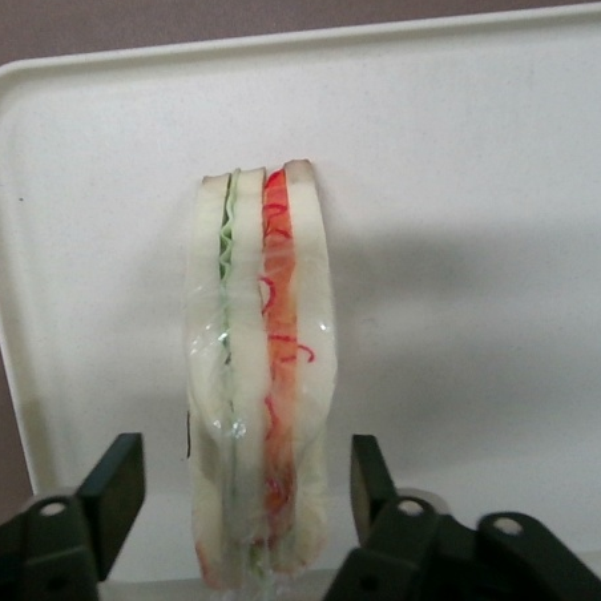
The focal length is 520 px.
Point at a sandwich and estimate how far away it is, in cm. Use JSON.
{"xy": [259, 363], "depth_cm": 16.0}
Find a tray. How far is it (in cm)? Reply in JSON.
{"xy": [524, 229], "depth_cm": 22.2}
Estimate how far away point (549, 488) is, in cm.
24.8
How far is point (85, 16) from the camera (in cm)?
20.8
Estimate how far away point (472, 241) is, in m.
0.223
